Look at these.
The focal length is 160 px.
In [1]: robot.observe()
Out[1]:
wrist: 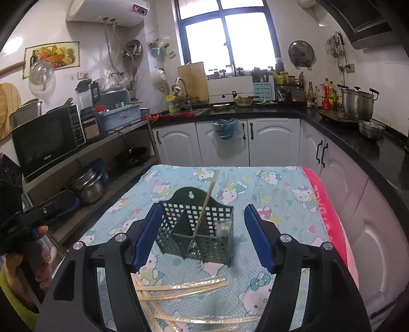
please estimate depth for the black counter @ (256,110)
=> The picture puts the black counter @ (256,110) at a depth of 111.2 cm.
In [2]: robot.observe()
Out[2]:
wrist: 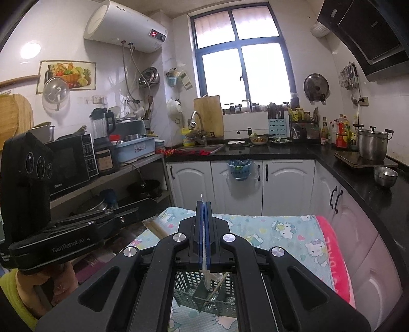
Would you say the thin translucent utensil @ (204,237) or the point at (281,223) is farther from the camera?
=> Measured from the camera, the farther of the thin translucent utensil @ (204,237) and the point at (281,223) is the point at (281,223).
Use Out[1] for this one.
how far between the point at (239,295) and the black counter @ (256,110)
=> As the crow flies, the point at (239,295) to the black counter @ (256,110) is 117.7 cm.
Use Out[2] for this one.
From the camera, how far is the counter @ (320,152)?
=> The counter @ (320,152) lies at roughly 89.9 cm from the camera.
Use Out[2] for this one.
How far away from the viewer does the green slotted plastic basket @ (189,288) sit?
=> From where the picture was taken, the green slotted plastic basket @ (189,288) is about 33.7 cm away.
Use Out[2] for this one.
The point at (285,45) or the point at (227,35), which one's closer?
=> Of the point at (227,35) and the point at (285,45), the lower depth value goes to the point at (285,45).
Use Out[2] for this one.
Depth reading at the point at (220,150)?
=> Looking through the camera, the point at (220,150) is about 135.5 cm away.
